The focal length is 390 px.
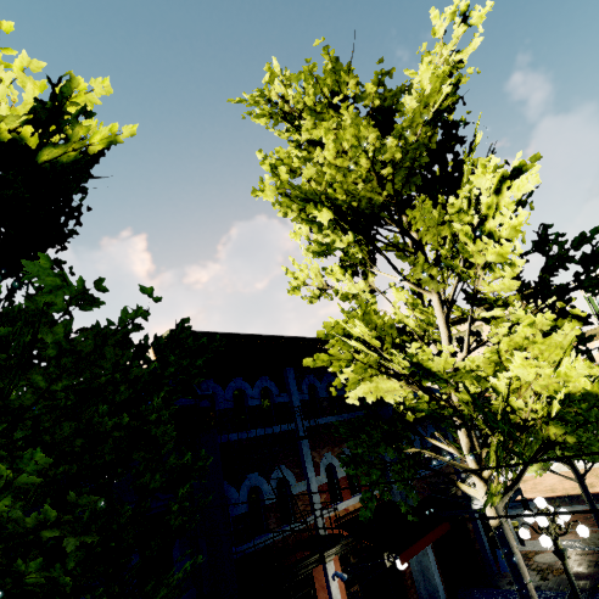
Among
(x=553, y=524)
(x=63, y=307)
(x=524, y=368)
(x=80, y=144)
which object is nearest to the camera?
(x=63, y=307)

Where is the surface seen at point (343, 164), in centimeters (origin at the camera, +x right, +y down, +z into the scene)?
(119, -355, 1007)

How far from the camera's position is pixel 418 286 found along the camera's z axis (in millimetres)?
10052

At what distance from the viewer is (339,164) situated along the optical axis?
10112 mm

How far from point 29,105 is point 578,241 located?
8.90m

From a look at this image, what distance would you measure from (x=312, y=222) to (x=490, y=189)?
184 inches

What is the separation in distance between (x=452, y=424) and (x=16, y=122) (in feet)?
29.0

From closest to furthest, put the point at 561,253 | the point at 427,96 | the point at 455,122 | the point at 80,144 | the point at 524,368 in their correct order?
the point at 80,144, the point at 524,368, the point at 561,253, the point at 427,96, the point at 455,122

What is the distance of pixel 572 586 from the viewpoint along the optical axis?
869cm

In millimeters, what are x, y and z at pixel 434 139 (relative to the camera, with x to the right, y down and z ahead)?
(3267, -3877, 9178)

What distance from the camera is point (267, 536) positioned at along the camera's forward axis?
9834mm

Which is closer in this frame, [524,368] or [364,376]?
[524,368]

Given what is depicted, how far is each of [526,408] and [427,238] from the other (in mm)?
4088

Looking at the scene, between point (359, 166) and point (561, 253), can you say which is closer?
point (561, 253)

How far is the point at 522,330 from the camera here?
735 centimetres

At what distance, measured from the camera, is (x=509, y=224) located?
7329 mm

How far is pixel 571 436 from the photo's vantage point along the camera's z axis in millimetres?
7849

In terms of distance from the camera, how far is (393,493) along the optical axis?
45.2 ft

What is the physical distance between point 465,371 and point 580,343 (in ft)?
44.8

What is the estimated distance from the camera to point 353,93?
32.6ft

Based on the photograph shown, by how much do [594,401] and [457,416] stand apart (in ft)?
8.97

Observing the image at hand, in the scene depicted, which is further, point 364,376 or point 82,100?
point 364,376

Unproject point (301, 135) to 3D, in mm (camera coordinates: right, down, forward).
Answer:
(90, -4990, 11644)
